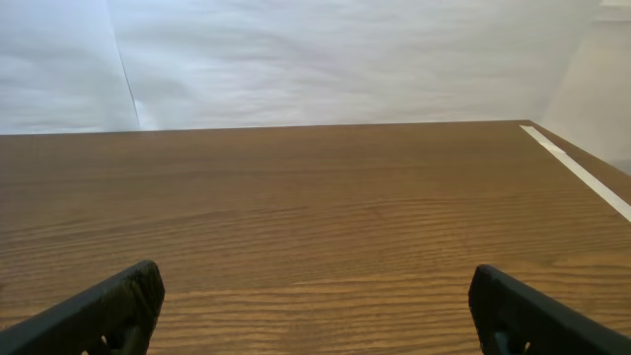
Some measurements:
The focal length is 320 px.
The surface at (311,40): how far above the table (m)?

0.162

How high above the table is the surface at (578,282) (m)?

0.000

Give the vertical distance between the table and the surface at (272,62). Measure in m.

0.125

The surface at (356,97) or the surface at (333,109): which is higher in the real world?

surface at (356,97)

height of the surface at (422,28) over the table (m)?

0.184

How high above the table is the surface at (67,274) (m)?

0.000

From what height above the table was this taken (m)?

0.257

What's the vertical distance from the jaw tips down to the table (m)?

0.177

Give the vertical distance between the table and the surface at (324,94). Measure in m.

0.065

